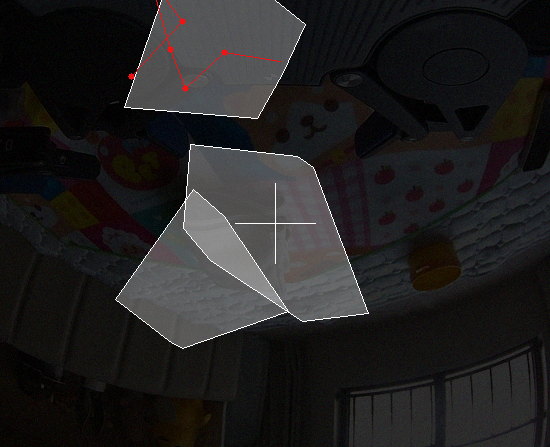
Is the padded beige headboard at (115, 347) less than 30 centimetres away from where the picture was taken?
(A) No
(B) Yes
A
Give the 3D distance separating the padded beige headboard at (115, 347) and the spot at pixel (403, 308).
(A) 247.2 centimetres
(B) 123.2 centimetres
B
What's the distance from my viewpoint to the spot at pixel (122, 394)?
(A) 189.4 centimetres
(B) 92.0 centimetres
B
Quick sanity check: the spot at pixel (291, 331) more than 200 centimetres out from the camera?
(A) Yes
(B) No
B
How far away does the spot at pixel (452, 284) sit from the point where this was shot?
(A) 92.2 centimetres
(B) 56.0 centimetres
A
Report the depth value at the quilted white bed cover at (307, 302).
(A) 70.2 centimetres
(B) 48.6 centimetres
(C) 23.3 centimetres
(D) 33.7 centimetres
A
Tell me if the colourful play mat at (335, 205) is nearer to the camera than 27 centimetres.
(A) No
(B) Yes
A
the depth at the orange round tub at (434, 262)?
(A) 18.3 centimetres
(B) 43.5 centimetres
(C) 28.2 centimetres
B
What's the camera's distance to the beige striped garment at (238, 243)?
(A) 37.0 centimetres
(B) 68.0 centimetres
A
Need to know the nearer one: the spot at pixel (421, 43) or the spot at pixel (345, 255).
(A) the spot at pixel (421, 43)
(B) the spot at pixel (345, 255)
A
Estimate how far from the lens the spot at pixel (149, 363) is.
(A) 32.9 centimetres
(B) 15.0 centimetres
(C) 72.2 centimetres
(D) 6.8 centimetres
C
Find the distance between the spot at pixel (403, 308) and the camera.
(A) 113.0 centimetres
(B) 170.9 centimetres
A
